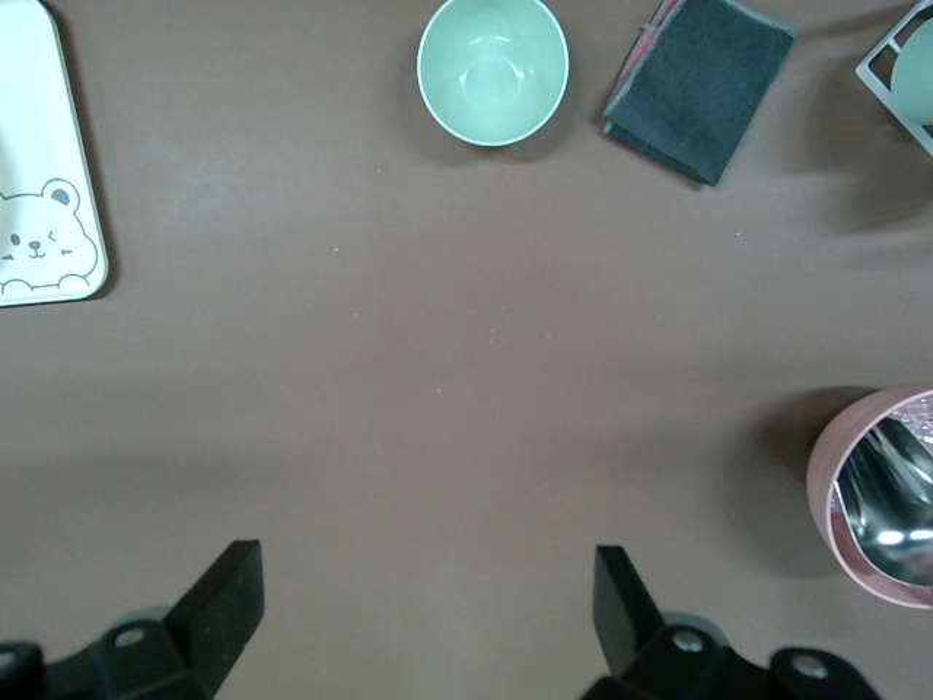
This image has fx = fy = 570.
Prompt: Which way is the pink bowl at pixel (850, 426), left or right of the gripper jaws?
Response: right

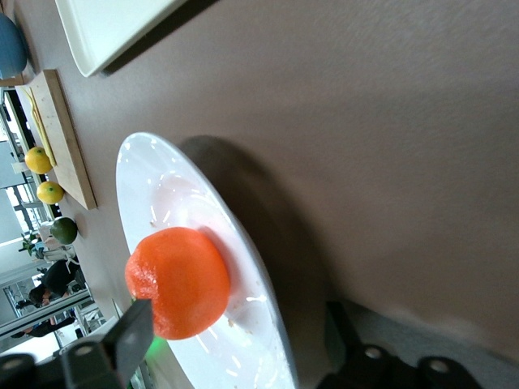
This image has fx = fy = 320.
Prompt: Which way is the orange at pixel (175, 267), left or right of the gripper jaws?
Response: left

